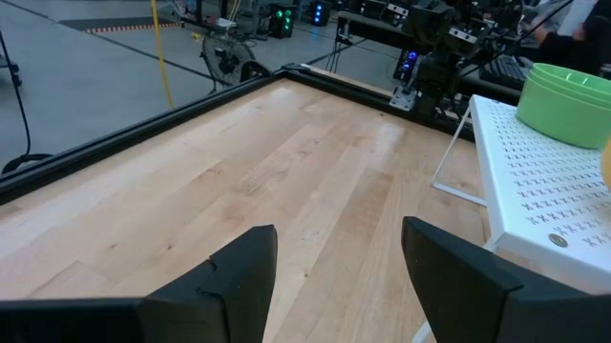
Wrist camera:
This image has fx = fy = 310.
left/right shift for the green bowl at [569, 119]: right by 0.275 metres
gripper advance needed to reach the green bowl at [569, 119]: 0.240 metres
